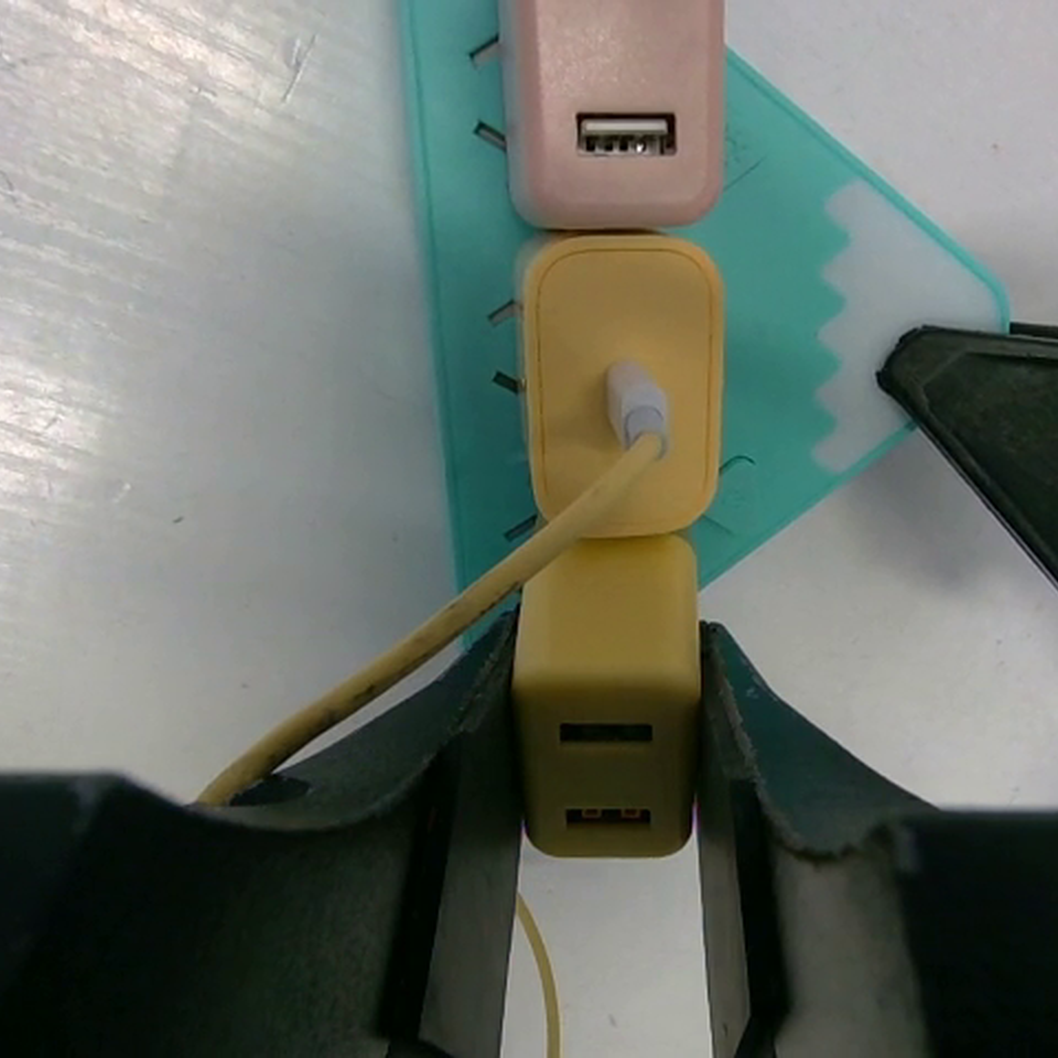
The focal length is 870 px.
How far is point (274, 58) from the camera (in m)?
0.155
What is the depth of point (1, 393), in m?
0.154
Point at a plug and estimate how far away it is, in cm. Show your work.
Pixel: (616, 82)
Edge pixels: (508, 114), (724, 114)
Apparent size = 724 − 508 = 216 px
Real size ≈ 2.7 cm
Distance from the camera = focal length × real size / apparent size = 870 × 2.7 / 216 = 10.9 cm
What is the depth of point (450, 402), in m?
0.156
